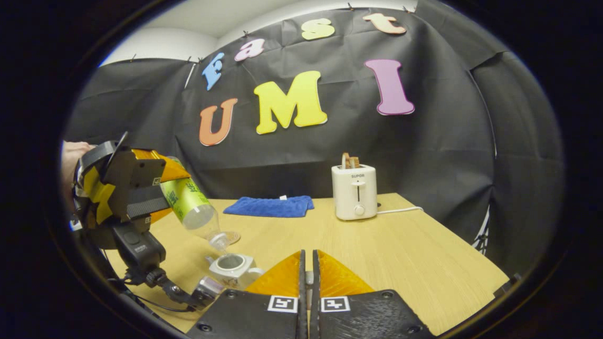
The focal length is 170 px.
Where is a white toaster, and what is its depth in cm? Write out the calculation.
Position in the image: (353, 181)
Edge pixels: (332, 193), (376, 190)
Size in the image = sqrt((376 - 332)^2 + (193 - 190)^2) = 44 px
Physical size ≈ 12.7 cm
Distance from the camera = focal length * physical size / size in the image = 170 * 12.7 / 44 = 49.1 cm
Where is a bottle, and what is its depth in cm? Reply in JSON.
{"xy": [194, 210], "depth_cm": 19.2}
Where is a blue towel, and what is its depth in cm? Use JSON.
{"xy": [250, 206], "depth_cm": 69.8}
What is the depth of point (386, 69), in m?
0.508
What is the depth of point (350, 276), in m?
0.096
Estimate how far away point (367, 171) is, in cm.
45.4
